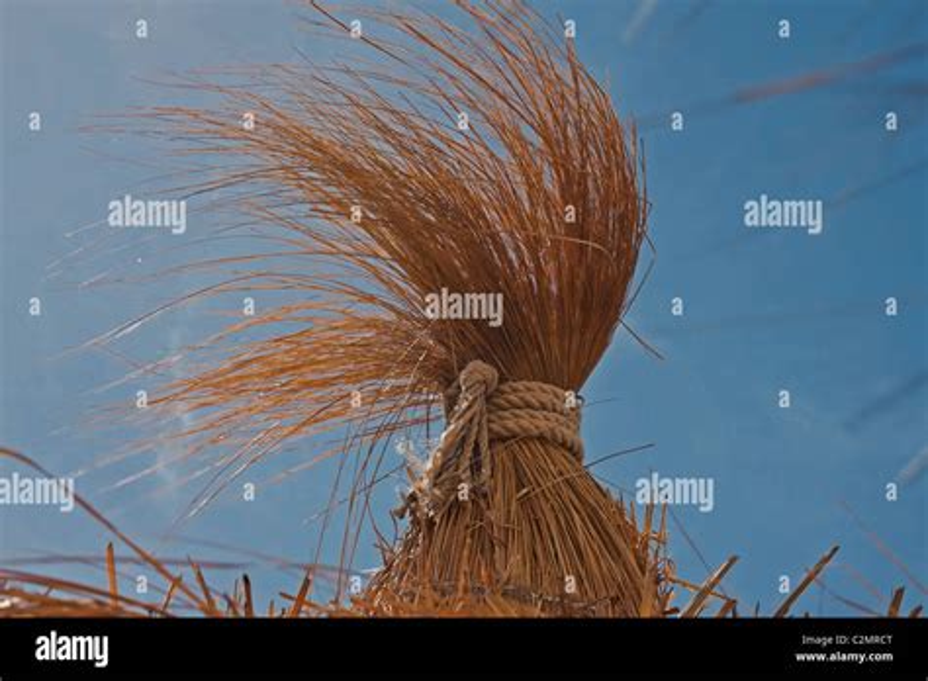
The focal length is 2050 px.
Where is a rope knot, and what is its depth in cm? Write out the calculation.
Location: (488, 425)
Endpoints: (396, 511), (558, 388)
Apparent span = √((558 − 396)² + (511 − 388)²) = 203 px
True span ≈ 24.0 cm
Distance = focal length × true span ÷ apparent span = 2050 × 24.0 ÷ 203 = 242.4 cm
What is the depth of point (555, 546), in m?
2.350
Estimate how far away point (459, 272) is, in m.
2.428
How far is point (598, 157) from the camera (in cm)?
251.2
